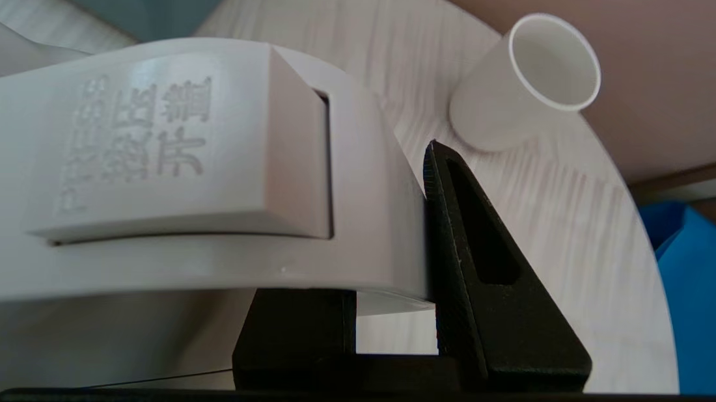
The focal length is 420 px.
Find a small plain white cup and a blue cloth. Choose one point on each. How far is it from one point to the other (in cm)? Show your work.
Small plain white cup: at (494, 120), depth ≈ 32.1 cm
Blue cloth: at (713, 272), depth ≈ 59.7 cm
Offset across the image ≈ 45.1 cm
Depth offset = 59.7 - 32.1 = 27.6 cm
Straight-line distance = √(offset across the image² + depth offset²) = √(45.1² + 27.6²) = 52.9 cm
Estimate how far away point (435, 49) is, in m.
0.397
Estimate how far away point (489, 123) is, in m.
0.328
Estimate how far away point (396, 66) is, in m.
0.379
